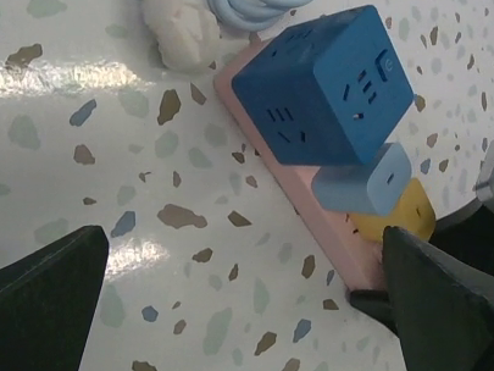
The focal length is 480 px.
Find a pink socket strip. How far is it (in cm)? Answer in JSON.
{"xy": [354, 256], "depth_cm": 31.4}
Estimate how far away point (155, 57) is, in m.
0.248
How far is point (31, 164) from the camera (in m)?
0.207
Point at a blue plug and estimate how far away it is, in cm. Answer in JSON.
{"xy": [371, 188], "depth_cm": 24.7}
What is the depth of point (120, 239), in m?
0.234
